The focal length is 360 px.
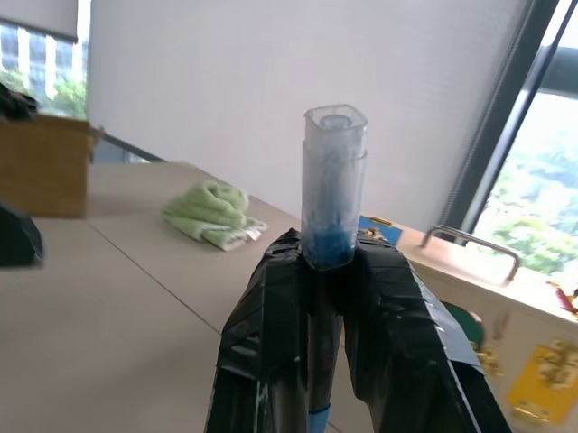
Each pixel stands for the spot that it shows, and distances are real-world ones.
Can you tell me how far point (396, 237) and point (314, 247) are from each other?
353 mm

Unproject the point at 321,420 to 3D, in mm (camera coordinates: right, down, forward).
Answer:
(11, 63, 108)

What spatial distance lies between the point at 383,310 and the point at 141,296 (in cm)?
38.2

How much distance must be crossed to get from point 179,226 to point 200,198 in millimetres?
56

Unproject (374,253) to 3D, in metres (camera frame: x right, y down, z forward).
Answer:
(0.019, 0.008, 0.078)

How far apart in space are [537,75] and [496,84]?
0.348 feet

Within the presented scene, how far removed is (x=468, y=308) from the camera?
0.328m

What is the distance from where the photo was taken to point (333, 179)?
0.070 metres

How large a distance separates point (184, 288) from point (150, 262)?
71mm

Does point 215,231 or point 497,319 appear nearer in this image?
point 497,319

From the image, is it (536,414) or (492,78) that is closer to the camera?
(536,414)

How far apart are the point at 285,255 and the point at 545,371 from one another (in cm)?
34.7

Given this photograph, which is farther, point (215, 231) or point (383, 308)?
point (215, 231)

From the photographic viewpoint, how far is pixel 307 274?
0.258 ft

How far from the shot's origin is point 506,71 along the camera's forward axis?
0.665 metres

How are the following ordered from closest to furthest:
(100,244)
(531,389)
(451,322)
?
1. (451,322)
2. (531,389)
3. (100,244)

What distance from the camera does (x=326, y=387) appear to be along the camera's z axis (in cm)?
9.8

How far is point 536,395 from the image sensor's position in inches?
12.40

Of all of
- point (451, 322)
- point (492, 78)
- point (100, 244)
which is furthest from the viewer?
point (492, 78)

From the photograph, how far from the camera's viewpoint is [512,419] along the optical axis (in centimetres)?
32.7

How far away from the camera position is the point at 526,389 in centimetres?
31.7

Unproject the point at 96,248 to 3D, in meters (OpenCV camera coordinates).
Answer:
(-0.245, 0.042, 0.460)

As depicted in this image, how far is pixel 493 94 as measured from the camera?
0.665 m
